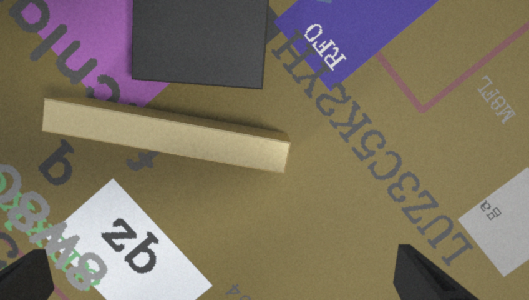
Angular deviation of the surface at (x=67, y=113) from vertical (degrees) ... 90
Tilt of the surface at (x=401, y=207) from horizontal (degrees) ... 0
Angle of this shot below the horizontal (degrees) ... 81
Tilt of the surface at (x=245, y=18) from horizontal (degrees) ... 0
